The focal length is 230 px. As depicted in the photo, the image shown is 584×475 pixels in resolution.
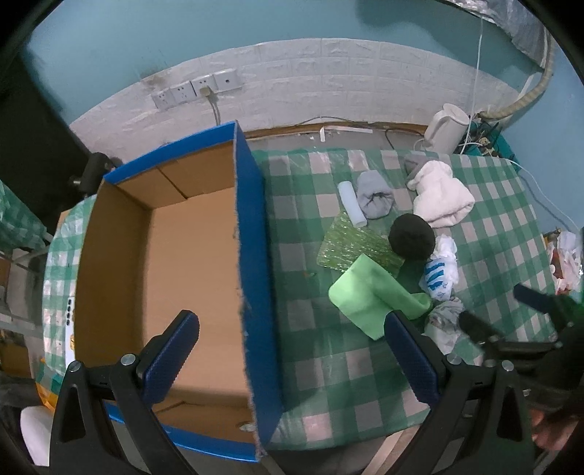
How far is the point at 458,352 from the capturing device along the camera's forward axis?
0.21 metres

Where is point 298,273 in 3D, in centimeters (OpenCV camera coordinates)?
(1.0, 3.2, 25.9)

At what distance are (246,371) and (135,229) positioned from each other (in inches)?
11.89

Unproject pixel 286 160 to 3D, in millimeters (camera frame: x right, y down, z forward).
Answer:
(-5, -126, 313)

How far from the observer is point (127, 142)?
0.74 meters

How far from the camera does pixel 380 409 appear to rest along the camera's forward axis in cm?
19.5

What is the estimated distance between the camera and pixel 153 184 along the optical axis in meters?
0.27

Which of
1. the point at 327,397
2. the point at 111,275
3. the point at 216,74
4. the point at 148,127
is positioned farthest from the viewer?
the point at 148,127

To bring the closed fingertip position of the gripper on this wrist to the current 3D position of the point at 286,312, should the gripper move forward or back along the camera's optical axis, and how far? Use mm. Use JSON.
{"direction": "forward", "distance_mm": 111}

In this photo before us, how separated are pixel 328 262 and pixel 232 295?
0.12 metres

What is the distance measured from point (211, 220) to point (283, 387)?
23.5 cm

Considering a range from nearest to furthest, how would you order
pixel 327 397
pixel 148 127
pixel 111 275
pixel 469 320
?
pixel 469 320 < pixel 327 397 < pixel 111 275 < pixel 148 127

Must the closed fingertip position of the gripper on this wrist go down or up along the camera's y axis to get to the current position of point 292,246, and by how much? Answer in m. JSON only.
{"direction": "up", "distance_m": 0.035}

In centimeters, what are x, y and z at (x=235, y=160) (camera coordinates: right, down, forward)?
(-4.7, -7.3, 17.8)

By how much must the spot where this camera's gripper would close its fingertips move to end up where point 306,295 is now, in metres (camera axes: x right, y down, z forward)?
(0.019, 0.021, 0.121)

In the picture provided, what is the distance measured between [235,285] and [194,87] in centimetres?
73.8

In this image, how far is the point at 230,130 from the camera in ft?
0.70

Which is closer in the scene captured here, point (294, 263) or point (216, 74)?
point (294, 263)

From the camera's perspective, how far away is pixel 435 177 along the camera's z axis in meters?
0.25

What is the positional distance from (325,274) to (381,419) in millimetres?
197

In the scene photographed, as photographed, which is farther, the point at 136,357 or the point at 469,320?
the point at 469,320

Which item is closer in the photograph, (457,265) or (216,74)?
(457,265)

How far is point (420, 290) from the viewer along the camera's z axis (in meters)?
0.26

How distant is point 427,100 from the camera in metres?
0.65

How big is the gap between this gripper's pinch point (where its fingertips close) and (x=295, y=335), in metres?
0.12

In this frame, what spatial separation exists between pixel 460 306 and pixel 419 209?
138 millimetres

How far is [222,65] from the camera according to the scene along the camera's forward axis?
1.743 ft
